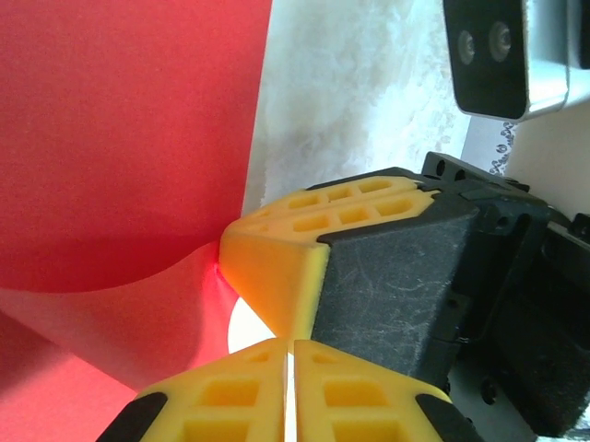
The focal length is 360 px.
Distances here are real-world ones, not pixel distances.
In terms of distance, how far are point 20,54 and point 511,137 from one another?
2.098ft

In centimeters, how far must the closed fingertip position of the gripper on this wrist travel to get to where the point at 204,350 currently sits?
5.1

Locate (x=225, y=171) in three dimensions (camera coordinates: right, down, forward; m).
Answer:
(-0.020, -0.017, 0.116)

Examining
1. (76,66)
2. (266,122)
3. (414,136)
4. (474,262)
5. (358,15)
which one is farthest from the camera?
(414,136)

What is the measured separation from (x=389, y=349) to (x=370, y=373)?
0.088ft

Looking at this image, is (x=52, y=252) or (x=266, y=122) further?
(x=266, y=122)

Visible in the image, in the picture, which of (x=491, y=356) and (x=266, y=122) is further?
(x=266, y=122)

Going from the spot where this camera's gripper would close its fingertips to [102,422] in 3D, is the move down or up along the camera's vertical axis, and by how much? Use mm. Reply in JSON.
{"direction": "down", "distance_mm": 22}

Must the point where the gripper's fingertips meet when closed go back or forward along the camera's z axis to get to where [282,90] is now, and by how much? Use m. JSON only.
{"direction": "forward", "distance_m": 0.034}

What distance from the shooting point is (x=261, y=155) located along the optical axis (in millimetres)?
129

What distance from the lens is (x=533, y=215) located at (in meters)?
0.09

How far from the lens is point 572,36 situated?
0.262 feet

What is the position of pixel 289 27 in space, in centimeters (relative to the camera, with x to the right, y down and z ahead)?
(0.0, -6.6, 12.1)

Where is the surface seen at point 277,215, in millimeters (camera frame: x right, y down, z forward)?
(-4, -2, 111)

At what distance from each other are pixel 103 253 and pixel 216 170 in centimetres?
4.1

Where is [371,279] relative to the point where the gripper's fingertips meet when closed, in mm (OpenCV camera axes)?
(19, -21, -5)

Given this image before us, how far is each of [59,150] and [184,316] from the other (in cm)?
6.5

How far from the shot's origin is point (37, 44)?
0.213 feet

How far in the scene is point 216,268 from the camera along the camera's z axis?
0.12m

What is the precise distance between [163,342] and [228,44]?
0.09m

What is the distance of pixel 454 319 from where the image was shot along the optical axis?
0.10 m

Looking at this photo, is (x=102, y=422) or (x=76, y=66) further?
(x=102, y=422)

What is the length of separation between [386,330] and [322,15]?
11.4 cm

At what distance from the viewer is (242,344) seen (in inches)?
6.08

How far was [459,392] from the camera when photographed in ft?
0.35

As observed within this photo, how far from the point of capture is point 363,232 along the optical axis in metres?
0.09

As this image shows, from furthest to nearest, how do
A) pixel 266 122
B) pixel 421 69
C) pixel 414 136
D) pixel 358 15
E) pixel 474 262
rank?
pixel 414 136
pixel 421 69
pixel 358 15
pixel 266 122
pixel 474 262
